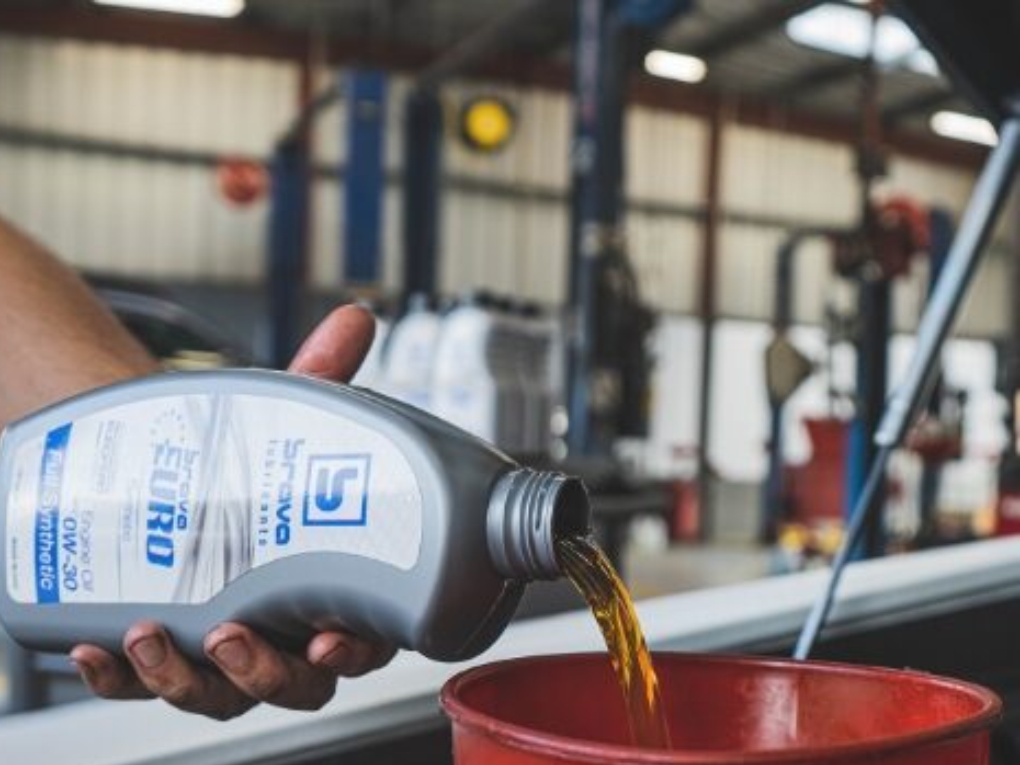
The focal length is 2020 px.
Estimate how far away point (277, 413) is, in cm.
86.1
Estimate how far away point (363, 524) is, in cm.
82.6
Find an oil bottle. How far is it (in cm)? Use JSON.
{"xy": [266, 518], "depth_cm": 85.8}
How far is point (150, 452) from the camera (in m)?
0.91
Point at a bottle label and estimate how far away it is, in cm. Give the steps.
Location: (198, 500)
Endpoints: (9, 518), (413, 474)
Apparent span = sqrt((413 - 9)**2 + (518 - 474)**2) = 406 px
Real span ~ 17.9 cm
Distance from the camera = focal length * real span / apparent span = 2020 * 17.9 / 406 = 89.1 cm
